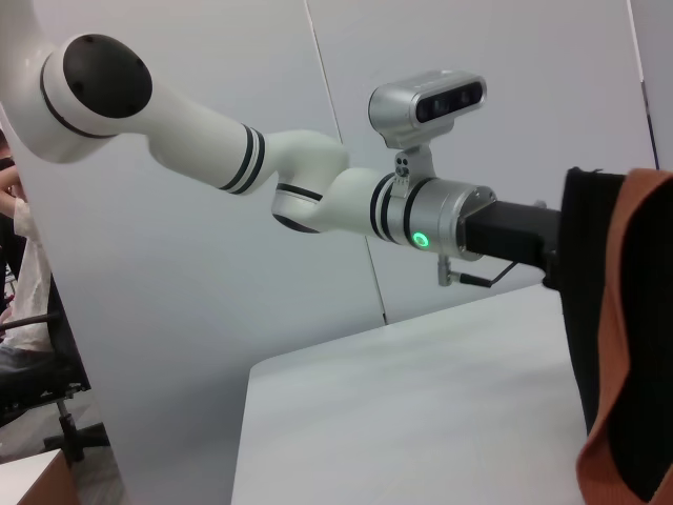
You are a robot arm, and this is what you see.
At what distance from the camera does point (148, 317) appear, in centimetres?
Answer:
~84.1 centimetres
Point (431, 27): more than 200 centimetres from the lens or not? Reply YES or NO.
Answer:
NO
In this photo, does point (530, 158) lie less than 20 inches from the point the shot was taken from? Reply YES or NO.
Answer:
NO
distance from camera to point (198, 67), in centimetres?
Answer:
~79.2 centimetres
